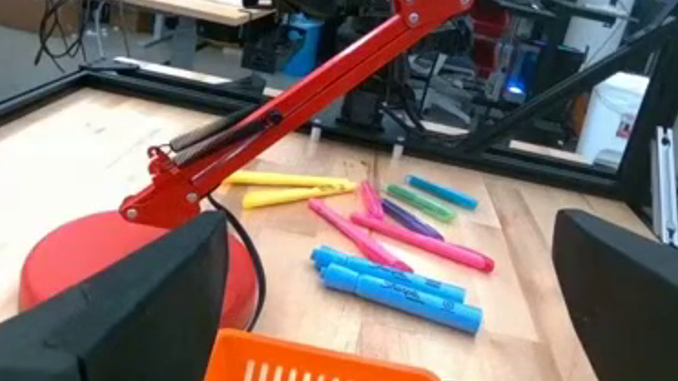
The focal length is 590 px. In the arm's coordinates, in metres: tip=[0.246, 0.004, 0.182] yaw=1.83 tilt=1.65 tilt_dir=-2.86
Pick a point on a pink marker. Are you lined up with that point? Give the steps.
Pink marker: at (445, 250)
Spot straight below the gripper: below the image
Offset right in the image ≈ 0.117 m
Offset up in the image ≈ 0.380 m
Image right, in the arm's axes = (cos(yaw), sin(yaw)) = (cos(1.83), sin(1.83)) = (-0.256, 0.967)
Image up, in the arm's axes = (-sin(yaw), cos(yaw)) = (-0.967, -0.256)
Move = offset right × image right + offset up × image up = 0.117 × (-0.256, 0.967) + 0.380 × (-0.967, -0.256) = (-0.397, 0.016) m
Goal = tip + move = (0.246, 0.004) + (-0.397, 0.016) = (-0.151, 0.020) m
Length of the move = √((-0.397)² + 0.016²) = 0.397 m
Lined up (within 0.02 m)? 0.397 ≥ 0.02, so no
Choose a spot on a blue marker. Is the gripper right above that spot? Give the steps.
Blue marker: at (445, 312)
Spot straight below the gripper: below the image
Offset right in the image ≈ 0.099 m
Offset up in the image ≈ 0.274 m
Image right, in the arm's axes = (cos(yaw), sin(yaw)) = (cos(1.83), sin(1.83)) = (-0.256, 0.967)
Image up, in the arm's axes = (-sin(yaw), cos(yaw)) = (-0.967, -0.256)
Move = offset right × image right + offset up × image up = 0.099 × (-0.256, 0.967) + 0.274 × (-0.967, -0.256) = (-0.290, 0.026) m
Goal = tip + move = (0.246, 0.004) + (-0.290, 0.026) = (-0.044, 0.030) m
Length of the move = √((-0.290)² + 0.026²) = 0.291 m
Lined up (within 0.02 m)? 0.291 ≥ 0.02, so no
